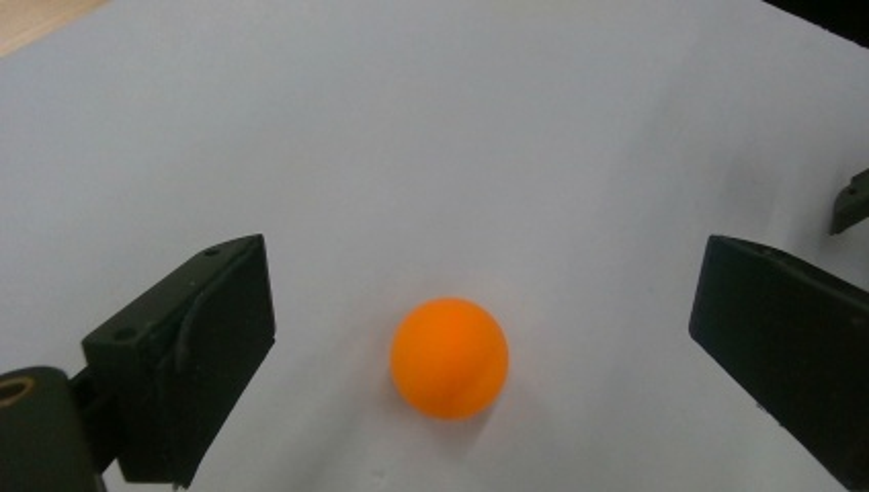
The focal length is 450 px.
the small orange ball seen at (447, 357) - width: 4 centimetres
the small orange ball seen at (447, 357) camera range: 14 centimetres
